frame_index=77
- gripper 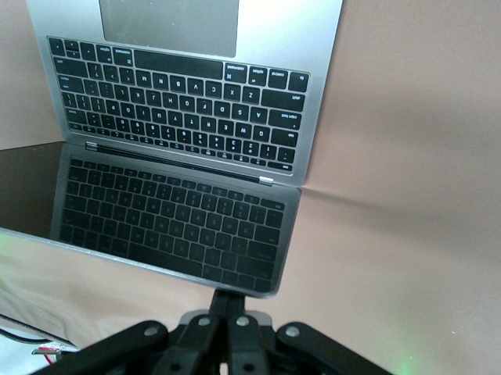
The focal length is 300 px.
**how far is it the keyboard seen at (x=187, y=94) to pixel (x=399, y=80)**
Between the keyboard seen at (x=187, y=94) and pixel (x=399, y=80), the distance is 19.8 cm.

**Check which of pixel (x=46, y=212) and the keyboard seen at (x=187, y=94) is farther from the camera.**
Checking pixel (x=46, y=212) against the keyboard seen at (x=187, y=94), the farther from the camera turns out to be the keyboard seen at (x=187, y=94).

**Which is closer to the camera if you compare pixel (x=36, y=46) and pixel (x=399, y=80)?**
Measured from the camera, the closer of pixel (x=36, y=46) and pixel (x=399, y=80) is pixel (x=399, y=80).

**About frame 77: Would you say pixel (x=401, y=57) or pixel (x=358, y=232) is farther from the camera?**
Of pixel (x=401, y=57) and pixel (x=358, y=232), the camera is farther from pixel (x=358, y=232).

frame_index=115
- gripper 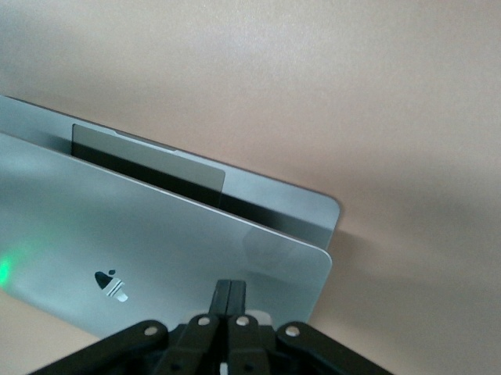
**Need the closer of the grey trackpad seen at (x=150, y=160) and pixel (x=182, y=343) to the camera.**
Checking the grey trackpad seen at (x=150, y=160) against pixel (x=182, y=343), the one with less depth is pixel (x=182, y=343).

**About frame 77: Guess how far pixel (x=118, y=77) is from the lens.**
The range from the camera to pixel (x=118, y=77) is 31.5 cm.

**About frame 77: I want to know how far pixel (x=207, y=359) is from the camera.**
The camera depth at pixel (x=207, y=359) is 9.7 cm.

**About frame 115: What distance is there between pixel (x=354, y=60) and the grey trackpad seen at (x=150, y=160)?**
From pixel (x=354, y=60) to the grey trackpad seen at (x=150, y=160) it is 16.1 cm.

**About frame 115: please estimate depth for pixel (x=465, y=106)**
The range from the camera to pixel (x=465, y=106) is 17.6 cm.

